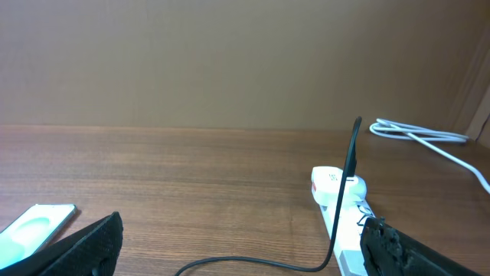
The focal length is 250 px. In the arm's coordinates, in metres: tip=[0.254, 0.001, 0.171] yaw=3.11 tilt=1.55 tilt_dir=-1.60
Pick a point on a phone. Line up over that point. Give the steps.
Phone: pixel (27, 234)
Spot straight below the gripper: below the picture
Error right in the picture ~ -0.271 m
Error up in the picture ~ 0.157 m
Picture right, in the arm's axes = (cos(yaw), sin(yaw)) = (cos(3.11), sin(3.11)) = (-1.000, 0.032)
Picture up, in the arm's axes = (-sin(yaw), cos(yaw)) = (-0.032, -1.000)
Move = error right * picture right + error up * picture up = -0.271 * (-1.000, 0.032) + 0.157 * (-0.032, -1.000) = (0.266, -0.166) m
Goal = tip + move = (0.254, 0.001) + (0.266, -0.166) = (0.520, -0.165) m
Length of the move = sqrt(0.266**2 + (-0.166)**2) = 0.314 m
Lined up to begin with (within 0.02 m)? 0.314 >= 0.02, so no
